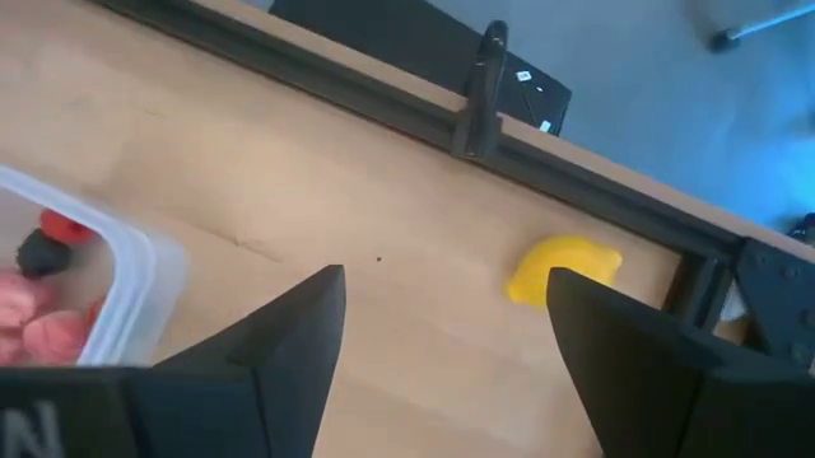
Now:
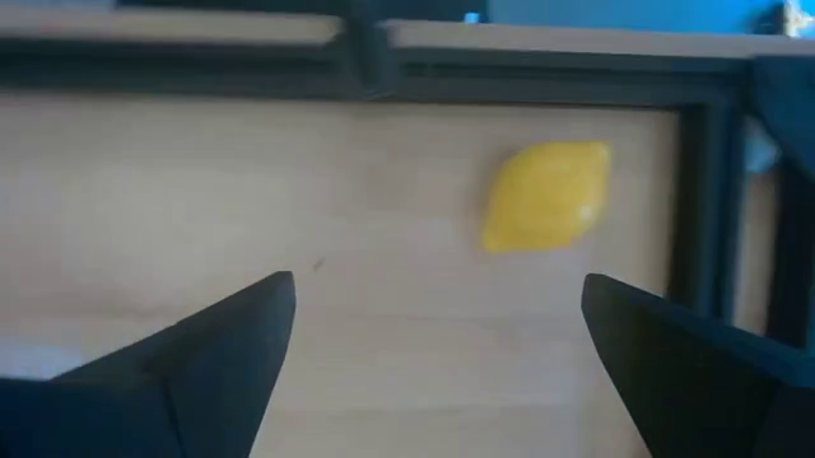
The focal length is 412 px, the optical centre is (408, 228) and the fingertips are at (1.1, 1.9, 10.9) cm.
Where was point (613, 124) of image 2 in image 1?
[631, 244]
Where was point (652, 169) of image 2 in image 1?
[650, 287]
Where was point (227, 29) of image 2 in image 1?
[389, 76]
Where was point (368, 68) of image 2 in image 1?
[474, 138]
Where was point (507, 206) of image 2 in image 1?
[533, 271]
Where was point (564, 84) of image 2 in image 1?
[603, 202]
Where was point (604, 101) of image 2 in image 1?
[629, 225]
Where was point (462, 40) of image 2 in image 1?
[542, 143]
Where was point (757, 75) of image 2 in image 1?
[744, 251]
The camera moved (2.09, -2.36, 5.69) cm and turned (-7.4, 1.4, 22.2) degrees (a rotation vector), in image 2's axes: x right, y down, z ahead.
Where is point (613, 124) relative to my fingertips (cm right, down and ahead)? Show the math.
In image 1: (631, 244)
Lens distortion: small, but the shift is too small to rely on once the turn is undone
Depth by eye ≈ 20.2 cm
Right of the camera ≈ 10.2 cm
Down from the camera ≈ -5.2 cm
From the fingertips = (right, down, depth) - fingertips = (10.2, -5.2, 20.2) - (1.1, 1.9, 10.9) = (9.1, -7.1, 9.3) cm
Between the fingers? no
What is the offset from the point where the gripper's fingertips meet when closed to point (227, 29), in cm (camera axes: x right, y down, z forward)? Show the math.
In image 1: (389, 76)
Lens distortion: small
Without the rotation = (389, 76) rotated by (7.4, -1.4, -22.2) degrees = (308, 35)
Shift in x = 308 - 227 = 81 px
Pixels from centre = 308 - 408 = -100 px
Depth = (focal length · move right - pixels from centre · move ahead) / shift = (412 · 2.09 - (-100) · 5.69) / 81 = (861.08 - (-569)) / 81 = 1430.08 / 81 = 17.7 cm
Right of the camera ≈ -7.9 cm
Down from the camera ≈ -8.7 cm
From the fingertips = (right, down, depth) - fingertips = (-7.9, -8.7, 17.7) - (1.1, 1.9, 10.9) = (-9.0, -10.6, 6.8) cm
Between the fingers? no
